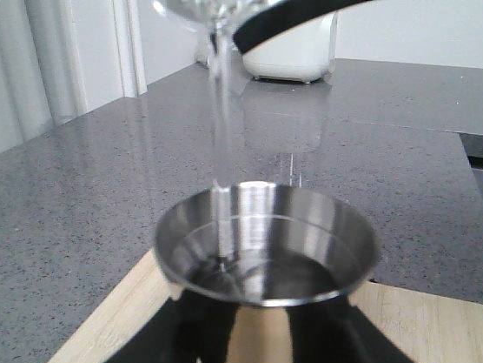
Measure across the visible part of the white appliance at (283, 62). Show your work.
Real span ~ 20.7 cm
Opposite edges: (255, 76), (335, 39)
Span in pixels = sqrt((335 - 255)**2 + (76 - 39)**2) = 88 px
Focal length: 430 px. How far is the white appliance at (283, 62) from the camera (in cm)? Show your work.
Distance = focal length * real span / span in pixels = 430 * 20.7 / 88 = 101.1 cm
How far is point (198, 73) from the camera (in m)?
1.062
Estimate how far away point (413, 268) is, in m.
0.393
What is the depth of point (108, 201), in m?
0.481
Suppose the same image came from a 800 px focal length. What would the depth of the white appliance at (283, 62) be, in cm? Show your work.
Distance = focal length * real span / span in pixels = 800 * 20.7 / 88 = 188.2 cm
